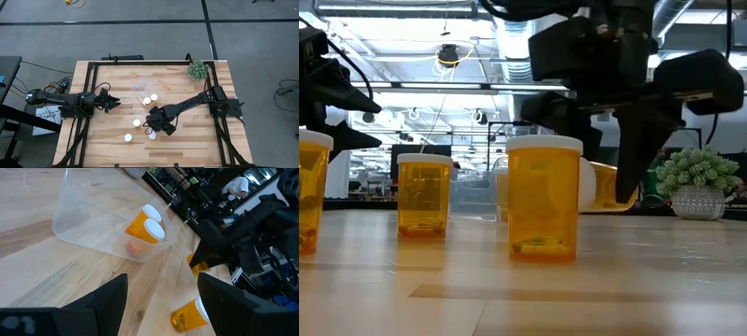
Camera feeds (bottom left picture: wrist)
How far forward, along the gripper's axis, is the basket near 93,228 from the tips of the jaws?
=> 10.8 centimetres
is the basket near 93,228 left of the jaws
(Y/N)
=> Y
